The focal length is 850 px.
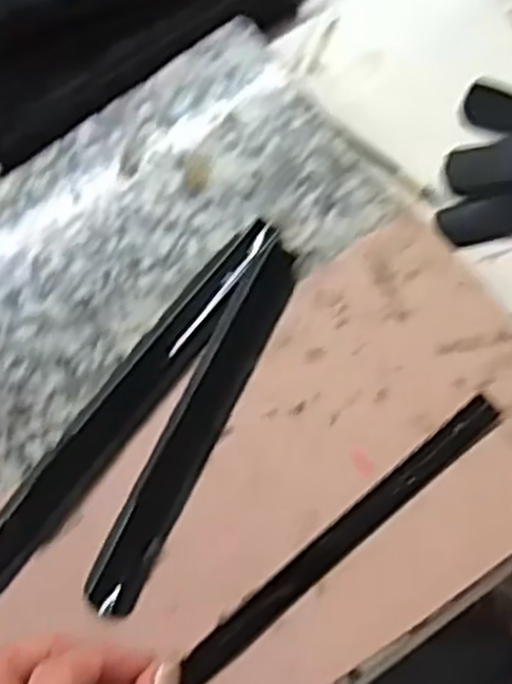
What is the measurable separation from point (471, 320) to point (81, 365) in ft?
0.573

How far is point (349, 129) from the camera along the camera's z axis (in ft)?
1.396

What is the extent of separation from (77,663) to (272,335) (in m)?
0.158

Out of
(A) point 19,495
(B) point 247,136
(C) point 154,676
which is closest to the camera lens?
(C) point 154,676

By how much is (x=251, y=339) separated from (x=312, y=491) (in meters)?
0.072

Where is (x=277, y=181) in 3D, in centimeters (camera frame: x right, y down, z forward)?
(1.0, -7.5, 39.9)

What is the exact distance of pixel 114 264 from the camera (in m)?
0.396

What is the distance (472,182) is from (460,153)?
0.017 m

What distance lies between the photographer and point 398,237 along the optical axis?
38.7 centimetres

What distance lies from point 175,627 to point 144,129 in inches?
9.09

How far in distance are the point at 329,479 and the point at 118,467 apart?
9.1 cm

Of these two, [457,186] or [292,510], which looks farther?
[457,186]

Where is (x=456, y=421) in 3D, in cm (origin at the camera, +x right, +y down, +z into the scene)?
(8.5, 3.4, 35.8)

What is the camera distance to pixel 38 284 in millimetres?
394

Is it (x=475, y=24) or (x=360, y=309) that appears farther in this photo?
(x=475, y=24)

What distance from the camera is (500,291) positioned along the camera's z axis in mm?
403

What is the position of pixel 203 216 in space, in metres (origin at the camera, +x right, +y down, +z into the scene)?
(-0.024, -0.058, 0.398)

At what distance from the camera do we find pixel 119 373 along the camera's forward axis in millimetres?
377

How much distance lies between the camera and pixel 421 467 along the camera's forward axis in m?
0.355

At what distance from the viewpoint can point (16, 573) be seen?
14.02 inches

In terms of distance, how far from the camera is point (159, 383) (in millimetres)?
374

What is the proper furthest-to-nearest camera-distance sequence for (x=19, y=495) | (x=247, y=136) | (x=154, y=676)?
(x=247, y=136), (x=19, y=495), (x=154, y=676)

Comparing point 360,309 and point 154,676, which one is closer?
point 154,676
